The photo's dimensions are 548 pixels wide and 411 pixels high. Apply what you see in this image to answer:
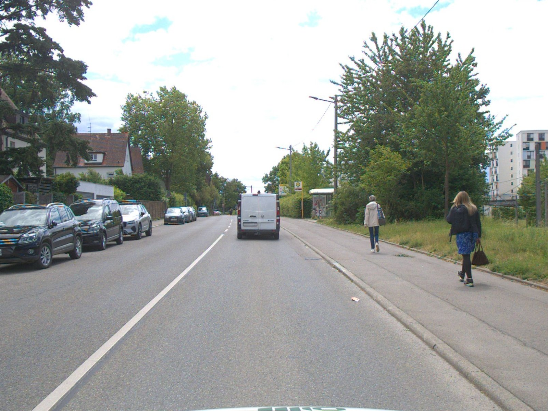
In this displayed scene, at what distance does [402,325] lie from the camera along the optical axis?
7.12m

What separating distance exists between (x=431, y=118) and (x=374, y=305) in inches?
807

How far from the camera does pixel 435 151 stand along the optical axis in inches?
1086

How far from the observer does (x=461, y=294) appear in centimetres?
905

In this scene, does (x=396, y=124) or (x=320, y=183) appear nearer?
(x=396, y=124)

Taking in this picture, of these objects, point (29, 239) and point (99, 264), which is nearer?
point (29, 239)

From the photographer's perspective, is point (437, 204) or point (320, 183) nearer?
point (437, 204)

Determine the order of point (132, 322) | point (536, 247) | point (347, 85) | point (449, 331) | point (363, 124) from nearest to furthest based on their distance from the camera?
point (449, 331) → point (132, 322) → point (536, 247) → point (363, 124) → point (347, 85)

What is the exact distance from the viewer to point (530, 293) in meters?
9.11

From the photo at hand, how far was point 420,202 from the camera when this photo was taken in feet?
108

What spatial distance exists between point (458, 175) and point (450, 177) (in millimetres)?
453

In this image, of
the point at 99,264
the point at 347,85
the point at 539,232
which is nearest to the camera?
the point at 99,264

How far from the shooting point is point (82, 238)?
57.5 feet

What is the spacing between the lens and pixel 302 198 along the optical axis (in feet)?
182

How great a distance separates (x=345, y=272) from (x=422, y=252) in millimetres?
5024

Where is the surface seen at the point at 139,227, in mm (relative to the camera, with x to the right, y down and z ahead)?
(-6317, 989, 26044)

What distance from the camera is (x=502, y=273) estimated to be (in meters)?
11.4

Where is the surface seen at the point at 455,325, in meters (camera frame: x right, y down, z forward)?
(2.24, 1.41, 6.85)

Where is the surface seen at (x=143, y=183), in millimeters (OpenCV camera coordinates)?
(-15615, -2551, 66061)

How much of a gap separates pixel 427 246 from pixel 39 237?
11.3 metres

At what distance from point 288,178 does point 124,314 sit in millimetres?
69935

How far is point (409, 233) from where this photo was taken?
20183mm

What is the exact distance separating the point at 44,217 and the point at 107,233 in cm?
356
